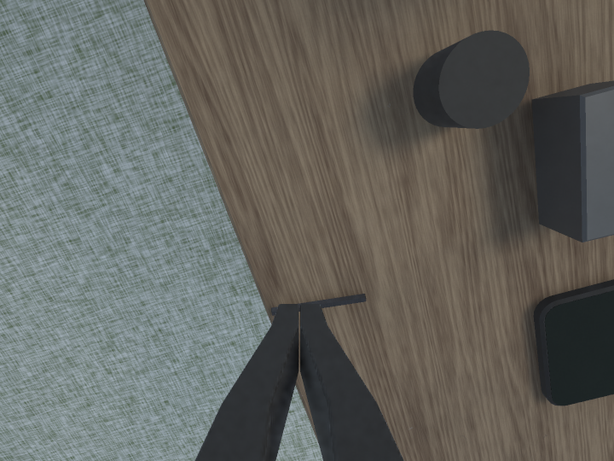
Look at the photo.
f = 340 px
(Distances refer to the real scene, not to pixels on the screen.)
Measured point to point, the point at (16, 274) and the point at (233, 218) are 140 cm apart.
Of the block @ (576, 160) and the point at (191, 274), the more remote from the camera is the point at (191, 274).
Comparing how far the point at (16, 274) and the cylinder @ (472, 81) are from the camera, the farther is the point at (16, 274).
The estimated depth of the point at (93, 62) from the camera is 99 cm.
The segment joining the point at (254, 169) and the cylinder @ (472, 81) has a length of 10 cm.
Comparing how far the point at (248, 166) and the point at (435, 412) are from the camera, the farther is the point at (435, 412).
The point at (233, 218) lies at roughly 18 cm from the camera.
